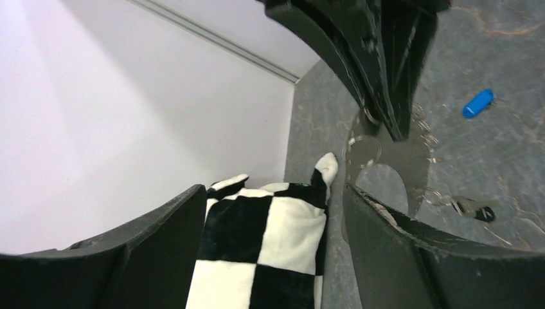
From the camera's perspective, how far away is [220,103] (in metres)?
0.878

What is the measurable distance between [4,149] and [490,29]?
0.937m

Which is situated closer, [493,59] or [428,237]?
[428,237]

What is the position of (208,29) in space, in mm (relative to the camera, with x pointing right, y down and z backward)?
(-227, -417, -916)

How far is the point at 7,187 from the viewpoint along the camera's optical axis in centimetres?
56.5

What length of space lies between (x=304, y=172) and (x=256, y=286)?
1.149ft

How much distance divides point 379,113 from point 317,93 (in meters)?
0.701

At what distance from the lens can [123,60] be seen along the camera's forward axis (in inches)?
30.06

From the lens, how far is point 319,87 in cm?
85.5

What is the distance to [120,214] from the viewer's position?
64.8 centimetres

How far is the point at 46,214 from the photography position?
58.1 cm

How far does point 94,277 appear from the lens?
5.8 cm

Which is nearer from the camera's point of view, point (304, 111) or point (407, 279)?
point (407, 279)

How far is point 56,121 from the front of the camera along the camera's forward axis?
64.1 centimetres

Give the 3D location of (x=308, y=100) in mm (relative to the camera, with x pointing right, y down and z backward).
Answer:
(102, -177, -893)

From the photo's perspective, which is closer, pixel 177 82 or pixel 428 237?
pixel 428 237

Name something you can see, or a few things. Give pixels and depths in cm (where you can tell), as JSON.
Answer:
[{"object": "keyring", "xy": [421, 132]}, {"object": "black key", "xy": [477, 209], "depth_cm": 36.5}, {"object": "blue key", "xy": [479, 103], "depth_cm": 40.1}]

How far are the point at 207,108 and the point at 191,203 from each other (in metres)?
0.767
